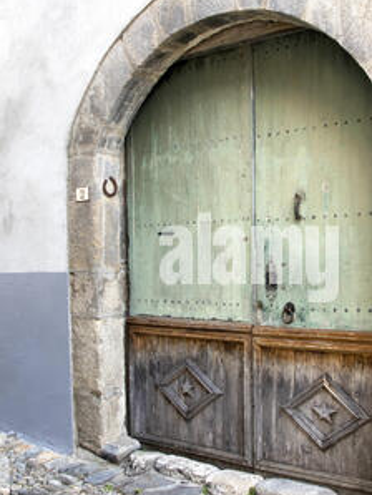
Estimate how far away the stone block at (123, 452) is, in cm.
350.2
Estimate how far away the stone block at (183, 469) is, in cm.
325.3
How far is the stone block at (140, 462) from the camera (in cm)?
338.5
